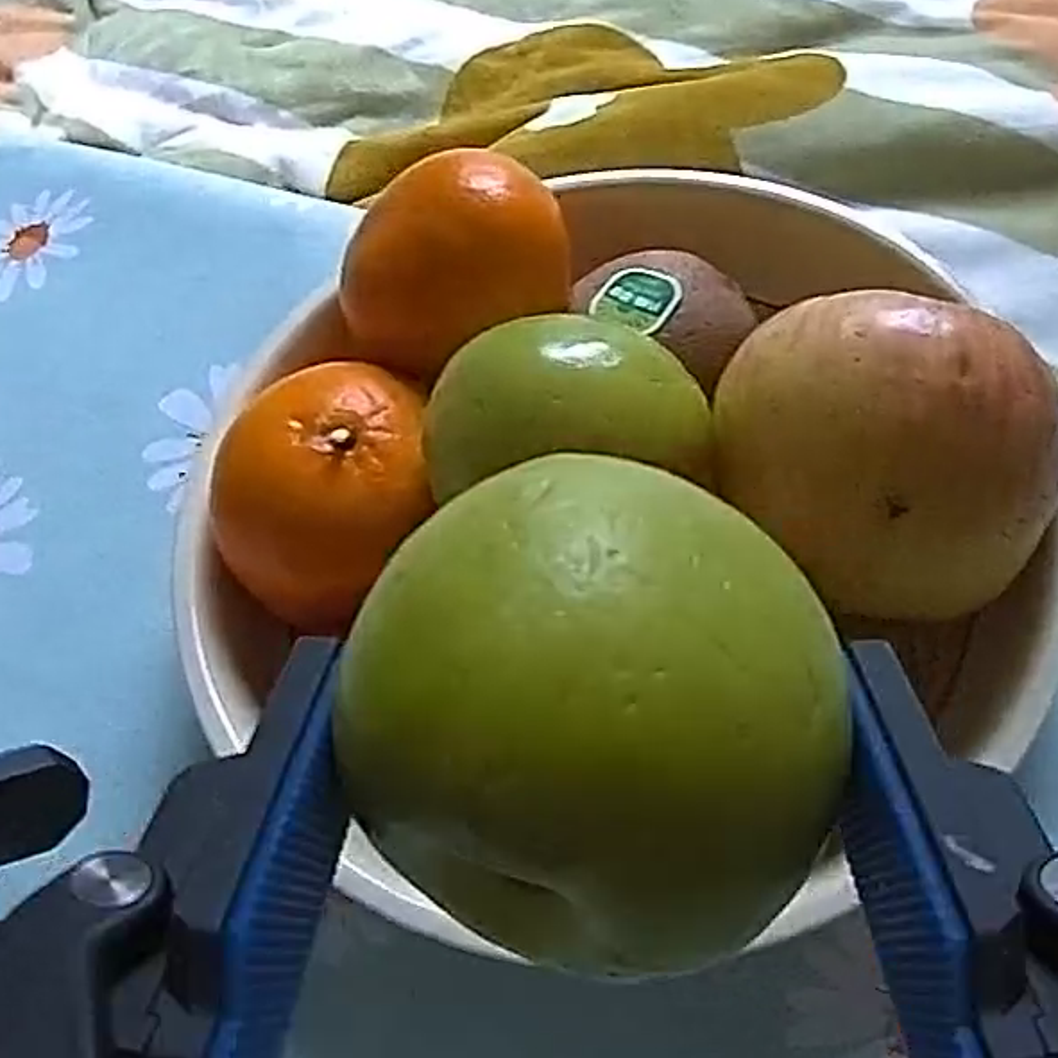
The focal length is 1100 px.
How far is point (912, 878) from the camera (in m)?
0.079
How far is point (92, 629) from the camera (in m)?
0.263
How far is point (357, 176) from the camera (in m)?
0.648
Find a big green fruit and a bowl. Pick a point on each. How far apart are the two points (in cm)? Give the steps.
Big green fruit: pixel (597, 693), depth: about 8.7 cm
Bowl: pixel (994, 670), depth: about 20.6 cm
Gap in the image plane: about 8.7 cm
Depth gap = 20.6 - 8.7 = 11.9 cm
Distance = sqrt(gap in the image plane^2 + depth gap^2) = sqrt(8.7^2 + 11.9^2) = 14.7 cm
